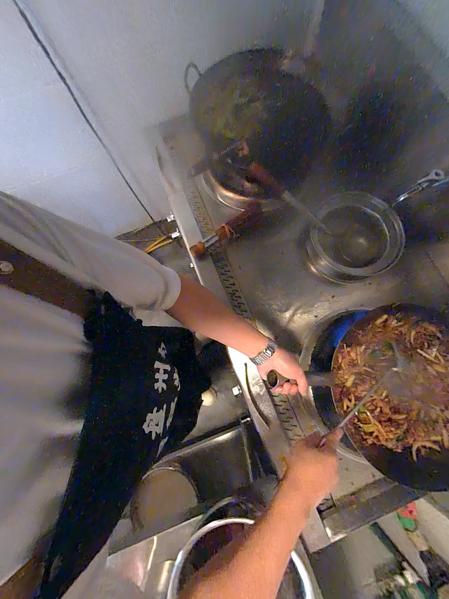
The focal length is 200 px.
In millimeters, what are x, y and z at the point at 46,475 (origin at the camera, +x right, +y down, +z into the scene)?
(-138, 136, 151)

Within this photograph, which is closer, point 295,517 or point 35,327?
point 35,327

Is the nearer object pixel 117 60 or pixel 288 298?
pixel 117 60

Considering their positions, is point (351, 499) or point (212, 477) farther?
point (212, 477)

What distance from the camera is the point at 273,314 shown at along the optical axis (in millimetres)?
630

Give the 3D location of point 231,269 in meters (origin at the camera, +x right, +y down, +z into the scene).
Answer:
(0.025, -0.099, 0.644)

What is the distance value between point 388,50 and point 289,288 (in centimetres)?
48.0

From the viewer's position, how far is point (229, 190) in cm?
60.4

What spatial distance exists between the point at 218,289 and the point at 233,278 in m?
0.065

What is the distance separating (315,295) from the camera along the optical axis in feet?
2.050

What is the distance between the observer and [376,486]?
512 mm

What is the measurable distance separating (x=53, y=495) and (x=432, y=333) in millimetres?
715

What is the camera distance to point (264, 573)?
23.3 centimetres

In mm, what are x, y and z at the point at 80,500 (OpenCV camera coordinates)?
(-121, 169, 164)

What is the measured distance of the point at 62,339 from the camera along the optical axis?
171 millimetres

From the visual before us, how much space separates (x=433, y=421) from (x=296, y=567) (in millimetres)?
425

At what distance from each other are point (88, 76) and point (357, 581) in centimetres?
191.4

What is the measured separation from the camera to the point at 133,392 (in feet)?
0.778

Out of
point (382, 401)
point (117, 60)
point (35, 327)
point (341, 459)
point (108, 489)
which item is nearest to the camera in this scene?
point (35, 327)

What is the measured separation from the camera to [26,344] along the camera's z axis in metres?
0.151

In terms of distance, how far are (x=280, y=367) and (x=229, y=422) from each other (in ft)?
3.128

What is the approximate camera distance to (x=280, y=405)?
57.6cm

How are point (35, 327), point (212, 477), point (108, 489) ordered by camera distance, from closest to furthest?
point (35, 327) → point (108, 489) → point (212, 477)
